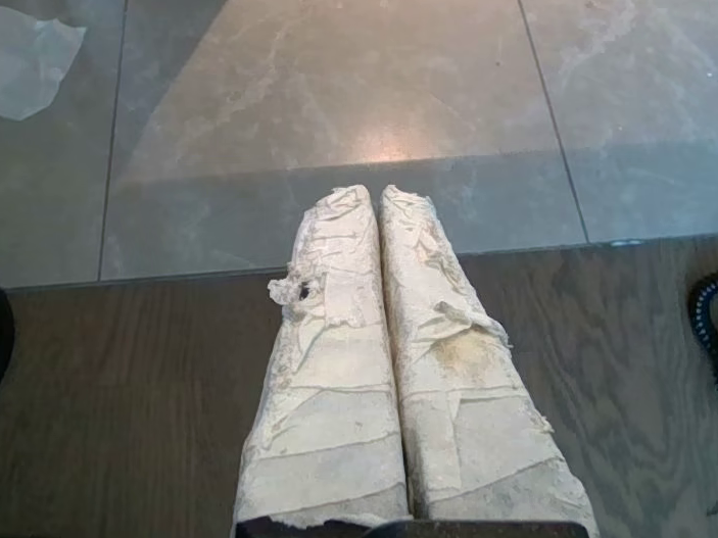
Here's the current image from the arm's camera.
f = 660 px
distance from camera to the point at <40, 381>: 77.2 centimeters
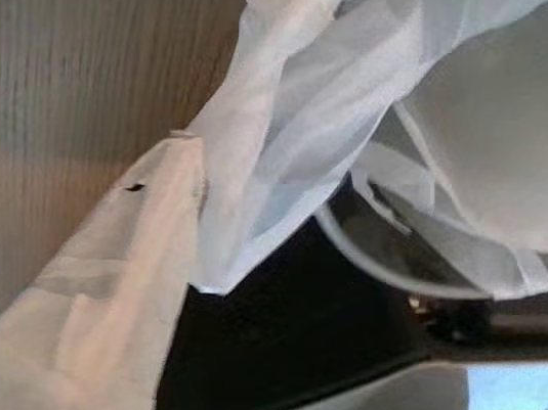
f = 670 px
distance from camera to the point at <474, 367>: 41.2 centimeters
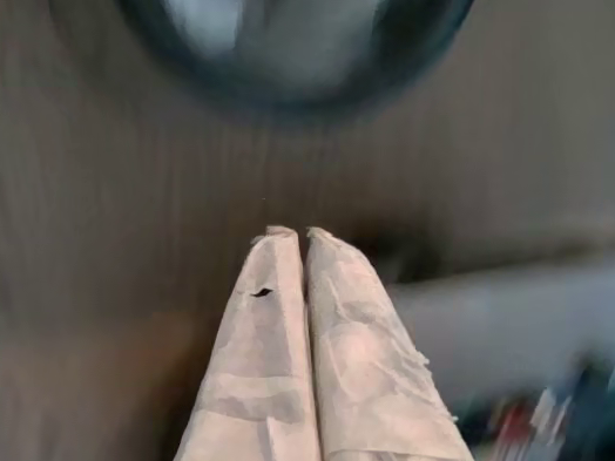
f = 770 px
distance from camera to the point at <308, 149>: 79.2 centimeters
